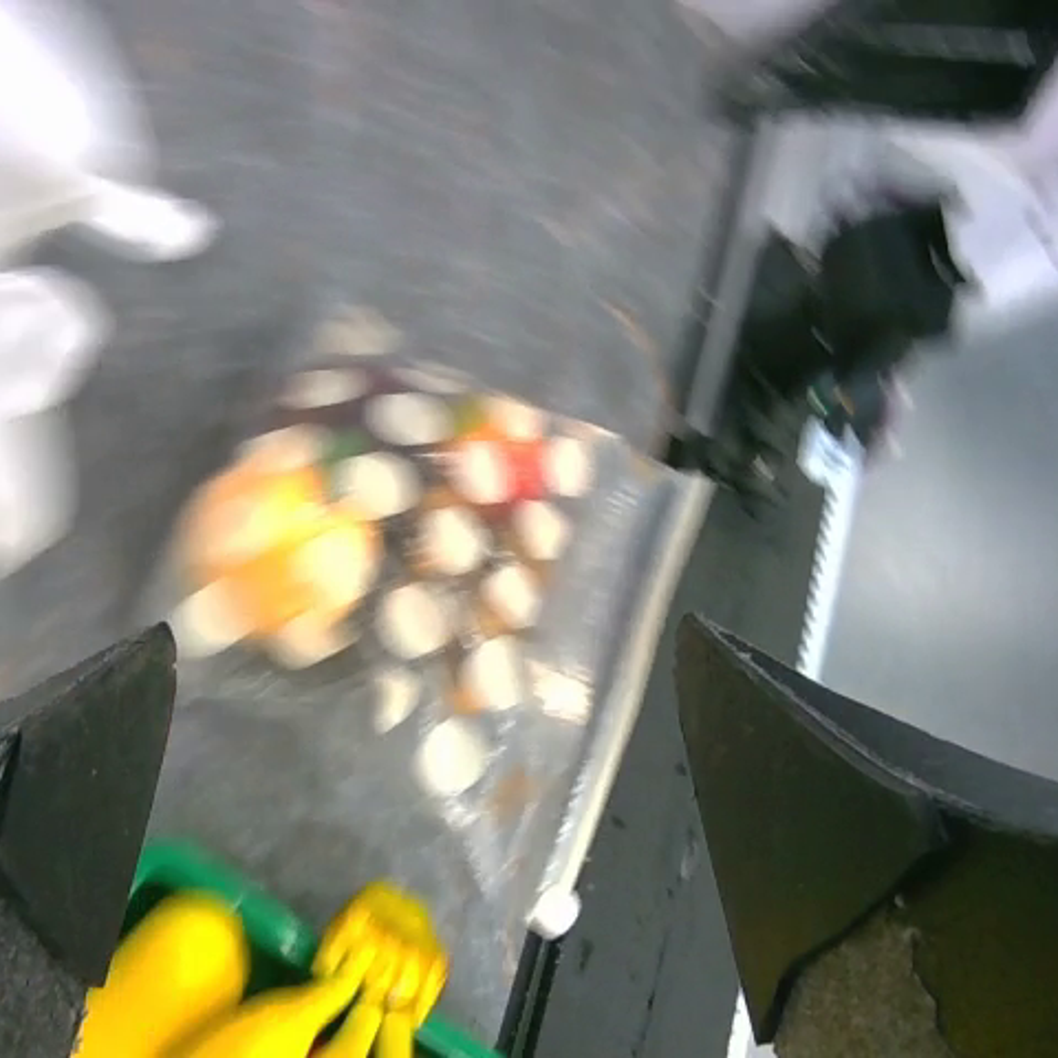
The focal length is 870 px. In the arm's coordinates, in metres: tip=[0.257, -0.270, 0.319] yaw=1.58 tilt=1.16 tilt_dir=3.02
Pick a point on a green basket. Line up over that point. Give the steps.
Green basket: at (283, 942)
Where the gripper would land: (253, 719)
Error right in the image ≈ 0.011 m
Error up in the image ≈ -0.094 m
Image right, in the arm's axes = (cos(yaw), sin(yaw)) = (cos(1.58), sin(1.58)) = (-0.009, 1.000)
Image up, in the arm's axes = (-sin(yaw), cos(yaw)) = (-1.000, -0.009)
Move = error right × image right + error up × image up = 0.011 × (-0.009, 1.000) + (-0.094) × (-1.000, -0.009) = (0.094, 0.012) m
New position = tip + move = (0.257, -0.270) + (0.094, 0.012) = (0.351, -0.258) m
Length of the move = √(0.094² + 0.012²) = 0.095 m
Lined up to begin with (within 0.02 m)? 0.095 ≥ 0.02, so no
